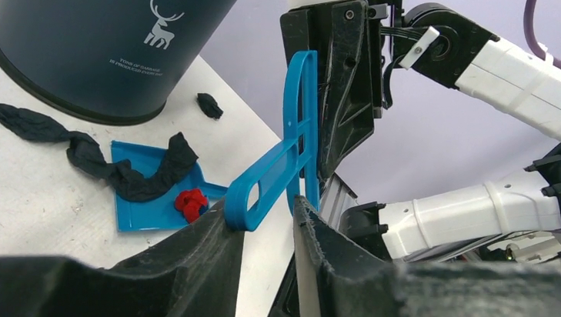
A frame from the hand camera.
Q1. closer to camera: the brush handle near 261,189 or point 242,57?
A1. The brush handle near 261,189, by the look of it.

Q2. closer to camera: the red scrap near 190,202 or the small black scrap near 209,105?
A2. The red scrap, by the look of it.

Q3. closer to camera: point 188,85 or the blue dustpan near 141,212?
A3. The blue dustpan near 141,212, by the look of it.

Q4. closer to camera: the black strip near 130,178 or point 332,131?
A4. Point 332,131, by the look of it.

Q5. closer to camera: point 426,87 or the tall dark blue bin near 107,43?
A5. The tall dark blue bin near 107,43, by the look of it.

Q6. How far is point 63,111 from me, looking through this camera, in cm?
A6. It's about 39.5 centimeters away.

